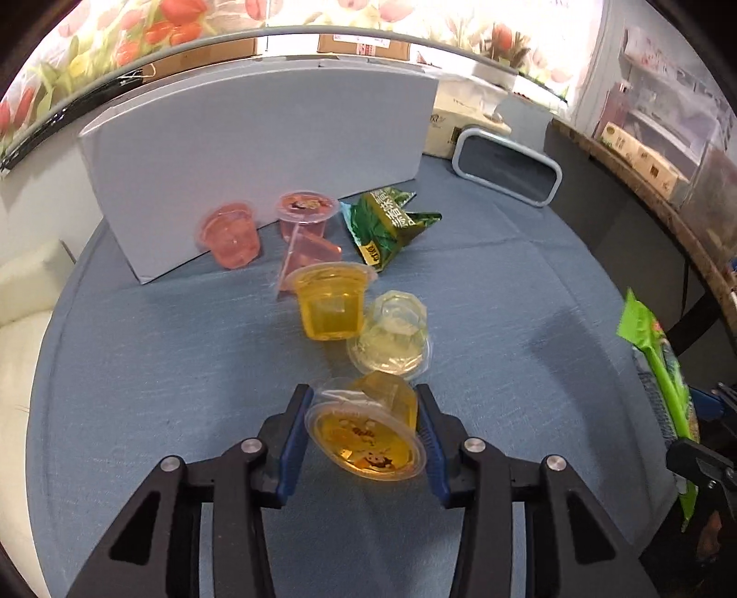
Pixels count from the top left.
Operator: closer to camera: pixel (x=330, y=434) or pixel (x=351, y=358)?
Robot: pixel (x=330, y=434)
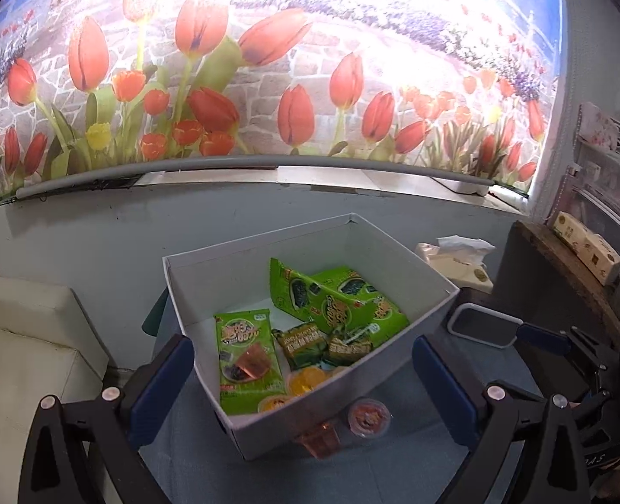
Operator: closer to camera: pixel (x=180, y=171) or pixel (x=271, y=483)?
Robot: pixel (x=271, y=483)
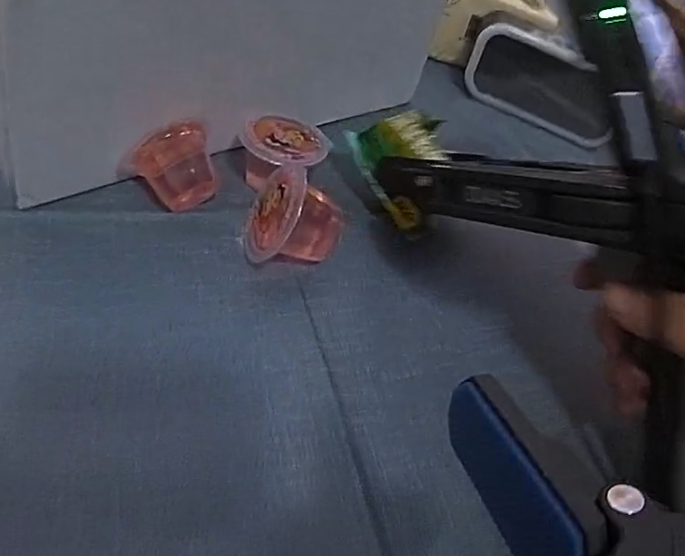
Operator: closer to camera: pixel (x=62, y=345) or pixel (x=446, y=385)?
Robot: pixel (x=62, y=345)
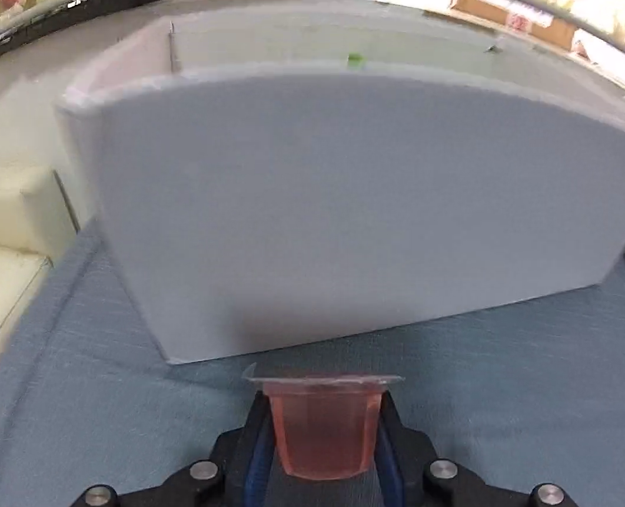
Operator: closer to camera: pixel (x=302, y=52) or pixel (x=455, y=237)?
Robot: pixel (x=455, y=237)
